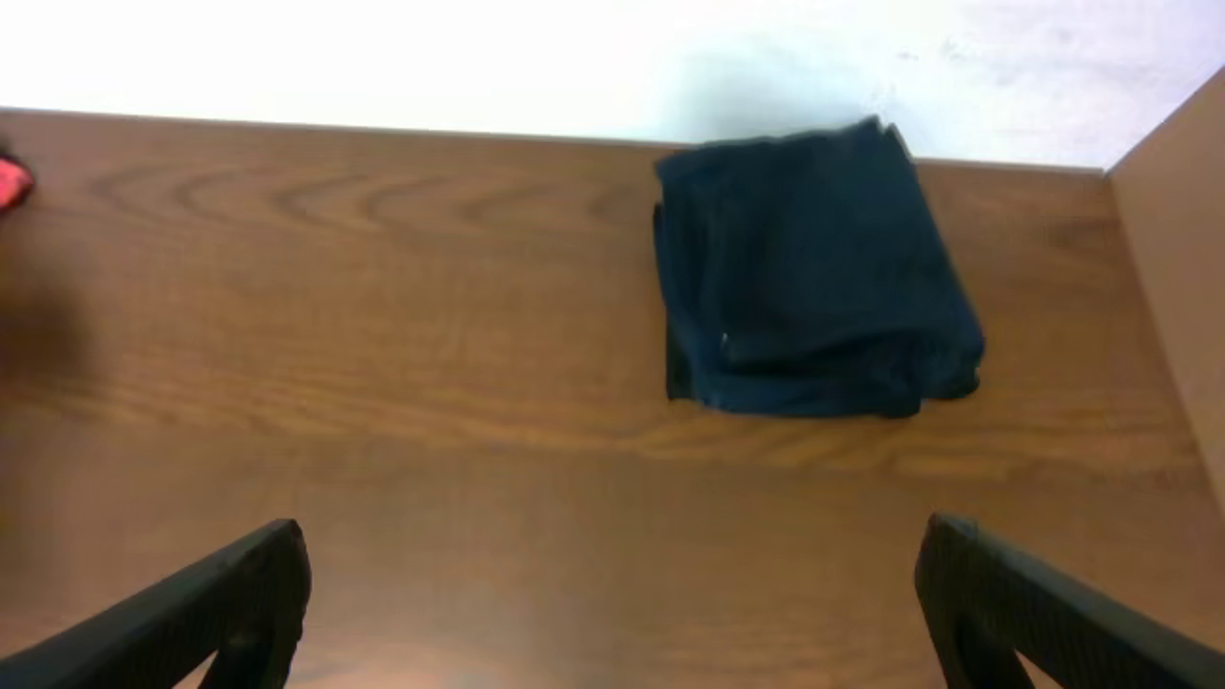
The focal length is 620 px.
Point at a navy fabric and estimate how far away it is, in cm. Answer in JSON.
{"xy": [824, 324], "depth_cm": 50.4}
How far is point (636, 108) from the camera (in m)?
0.632
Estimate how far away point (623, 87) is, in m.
0.608
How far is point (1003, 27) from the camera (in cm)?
52.7
